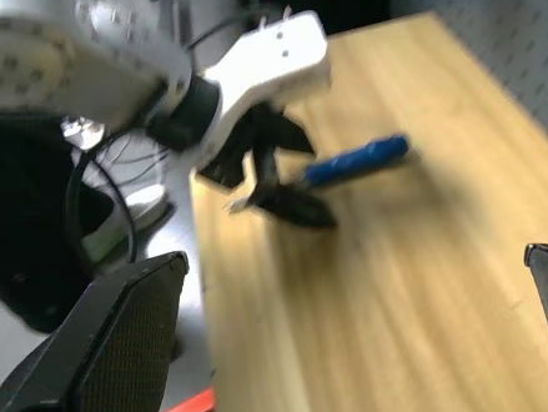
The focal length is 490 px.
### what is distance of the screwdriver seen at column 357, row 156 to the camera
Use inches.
15.0 inches

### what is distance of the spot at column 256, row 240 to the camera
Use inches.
14.4 inches

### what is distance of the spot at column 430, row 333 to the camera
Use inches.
11.1 inches

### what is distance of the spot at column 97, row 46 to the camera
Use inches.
9.5 inches

